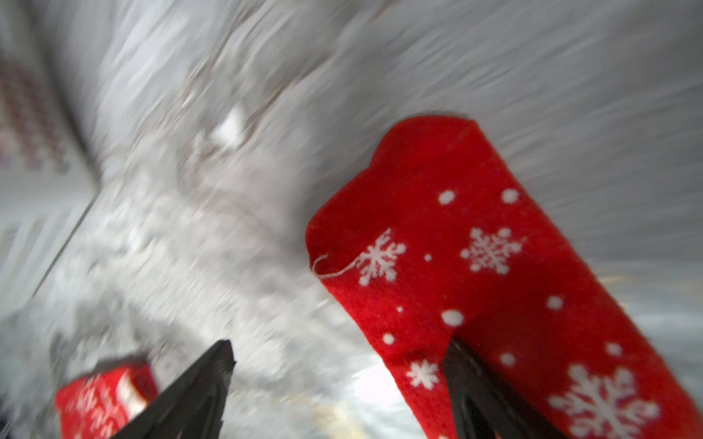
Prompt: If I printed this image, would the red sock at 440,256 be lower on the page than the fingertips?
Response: No.

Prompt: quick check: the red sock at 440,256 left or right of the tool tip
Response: Looks like right.

